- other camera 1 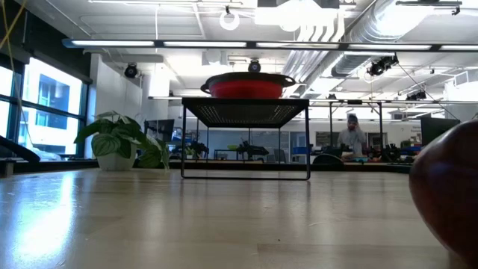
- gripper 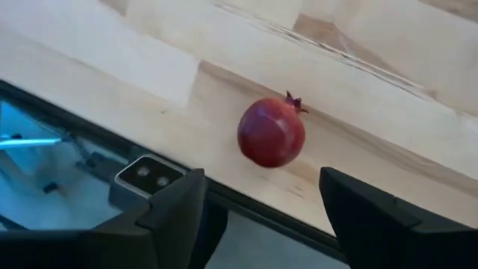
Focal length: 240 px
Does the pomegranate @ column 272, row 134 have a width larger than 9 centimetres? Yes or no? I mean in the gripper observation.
no

